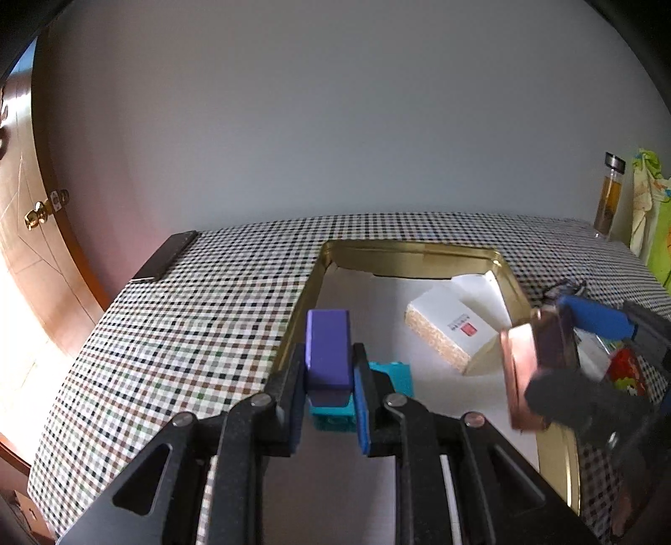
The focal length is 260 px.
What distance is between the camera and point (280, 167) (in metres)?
0.42

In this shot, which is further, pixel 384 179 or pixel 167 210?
pixel 167 210

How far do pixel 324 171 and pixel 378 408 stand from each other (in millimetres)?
426

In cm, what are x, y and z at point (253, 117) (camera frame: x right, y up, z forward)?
(-13.0, 29.4, 36.3)

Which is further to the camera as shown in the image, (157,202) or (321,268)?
(157,202)

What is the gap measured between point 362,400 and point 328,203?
1.403 feet

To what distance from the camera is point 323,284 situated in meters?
0.26

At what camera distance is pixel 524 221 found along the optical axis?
0.40 metres

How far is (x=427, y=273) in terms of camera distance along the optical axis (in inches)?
10.61

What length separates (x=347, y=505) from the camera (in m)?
0.11

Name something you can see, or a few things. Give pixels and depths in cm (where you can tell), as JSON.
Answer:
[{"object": "teal brick", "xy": [394, 377]}, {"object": "purple block", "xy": [328, 348], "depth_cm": 10.4}, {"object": "checked tablecloth", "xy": [189, 327], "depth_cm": 25.7}, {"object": "open gold tin", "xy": [302, 302], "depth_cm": 20.4}]

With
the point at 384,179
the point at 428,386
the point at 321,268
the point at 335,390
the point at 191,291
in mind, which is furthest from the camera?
the point at 384,179

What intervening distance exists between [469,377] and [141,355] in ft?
1.07

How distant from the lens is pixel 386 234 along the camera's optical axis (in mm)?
382

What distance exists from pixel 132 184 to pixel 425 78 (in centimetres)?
63.9

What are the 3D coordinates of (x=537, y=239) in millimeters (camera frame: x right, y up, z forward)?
(379, 85, 343)

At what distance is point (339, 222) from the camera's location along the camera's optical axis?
1.406ft

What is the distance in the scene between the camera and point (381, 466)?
131 millimetres
